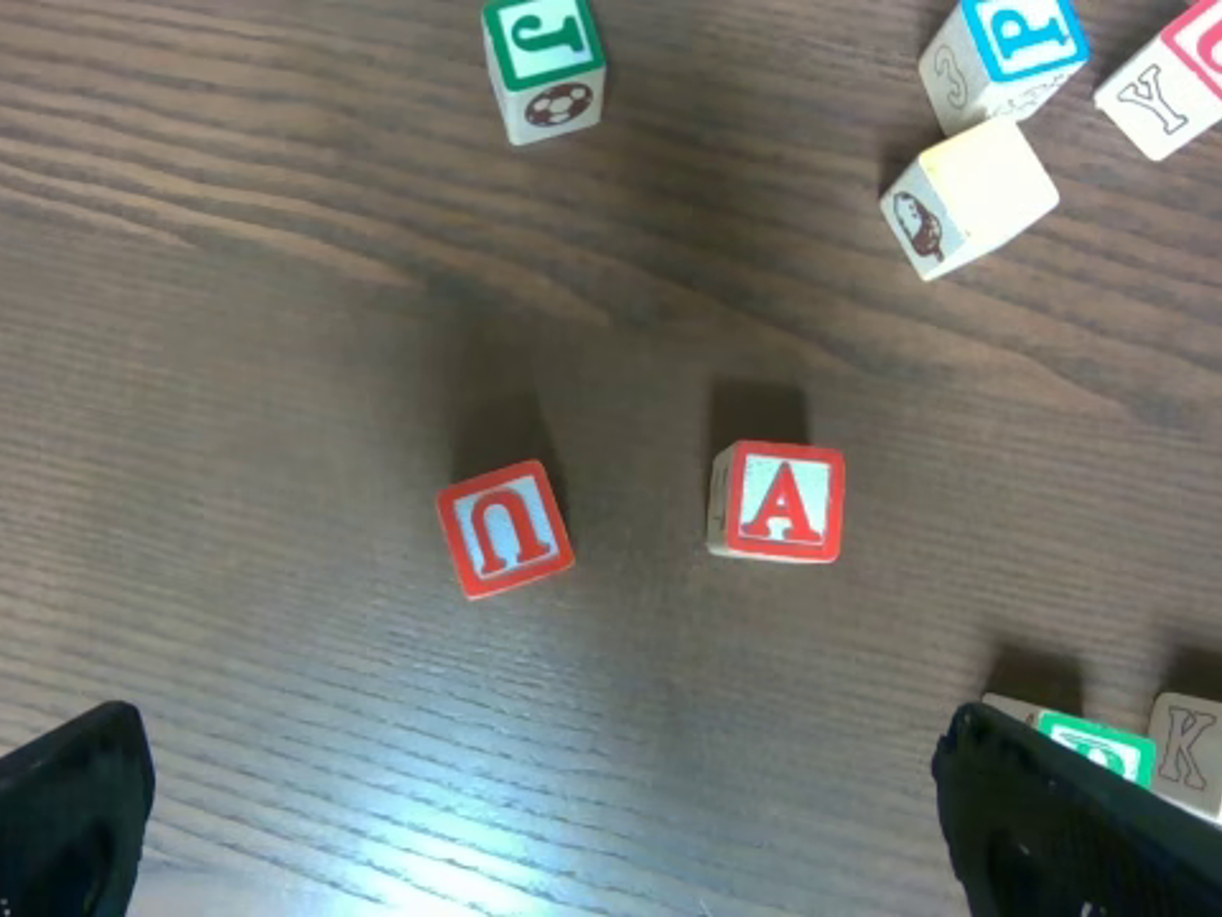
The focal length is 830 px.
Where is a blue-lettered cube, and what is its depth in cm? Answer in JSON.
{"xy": [1006, 49], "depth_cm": 23.2}
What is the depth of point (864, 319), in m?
0.254
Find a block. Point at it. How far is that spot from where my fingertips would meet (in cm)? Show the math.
Where the fingertips would meet: pixel (527, 752), depth ≈ 9.5 cm
Block: pixel (497, 508), depth ≈ 21.9 cm
Ahead = object depth - fingertip depth = 21.9 - 9.5 = 12.4 cm
Right of the fingertips ≈ -0.9 cm
Down from the fingertips ≈ -2.1 cm
Distance = √(ahead² + right² + down²) = √(12.4² + (-0.9)² + (-2.1)²) = 12.6 cm
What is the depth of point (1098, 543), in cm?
24.4
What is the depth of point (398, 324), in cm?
25.7
